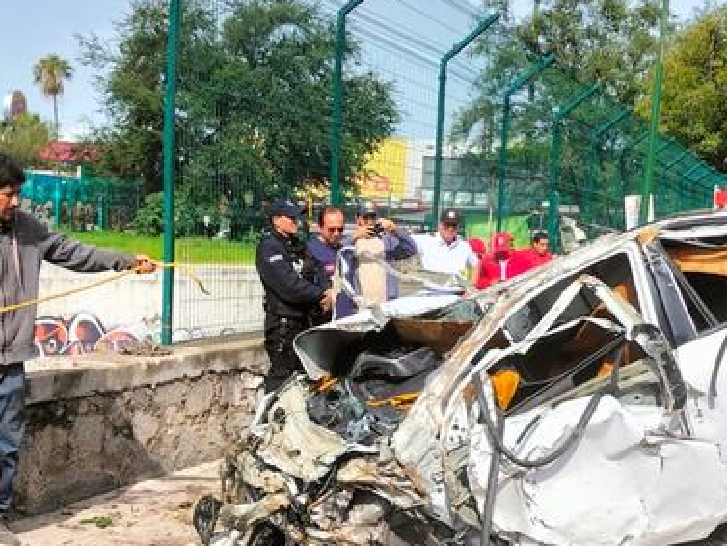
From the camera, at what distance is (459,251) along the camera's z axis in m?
11.3

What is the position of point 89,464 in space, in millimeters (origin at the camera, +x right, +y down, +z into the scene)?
(-1710, 1189, 6794)

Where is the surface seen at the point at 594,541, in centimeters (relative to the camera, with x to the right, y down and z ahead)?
(96, 111, 459)

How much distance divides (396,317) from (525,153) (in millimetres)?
9677

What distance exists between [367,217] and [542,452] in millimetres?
5453

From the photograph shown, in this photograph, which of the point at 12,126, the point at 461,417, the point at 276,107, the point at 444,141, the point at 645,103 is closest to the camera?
the point at 461,417

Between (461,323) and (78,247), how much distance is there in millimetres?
2139

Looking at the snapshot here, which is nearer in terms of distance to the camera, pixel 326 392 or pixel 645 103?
pixel 326 392

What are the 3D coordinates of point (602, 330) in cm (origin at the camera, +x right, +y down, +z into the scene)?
(117, 29, 552)

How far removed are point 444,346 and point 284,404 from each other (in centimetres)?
98

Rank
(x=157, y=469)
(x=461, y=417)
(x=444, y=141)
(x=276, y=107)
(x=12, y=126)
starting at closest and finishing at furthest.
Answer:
(x=461, y=417) → (x=157, y=469) → (x=276, y=107) → (x=444, y=141) → (x=12, y=126)

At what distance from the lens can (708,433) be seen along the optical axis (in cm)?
488

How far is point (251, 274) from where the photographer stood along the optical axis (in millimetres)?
8954

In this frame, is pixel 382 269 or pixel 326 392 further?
pixel 382 269

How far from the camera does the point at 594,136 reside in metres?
18.3

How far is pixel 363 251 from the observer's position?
928 cm

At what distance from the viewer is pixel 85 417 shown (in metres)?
6.72

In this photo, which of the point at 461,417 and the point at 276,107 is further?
the point at 276,107

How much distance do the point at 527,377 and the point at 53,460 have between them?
9.52 ft

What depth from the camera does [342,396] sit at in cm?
542

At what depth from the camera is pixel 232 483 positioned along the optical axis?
18.2ft

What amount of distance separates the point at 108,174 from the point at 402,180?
370 cm

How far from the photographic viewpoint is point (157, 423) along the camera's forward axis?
740 centimetres
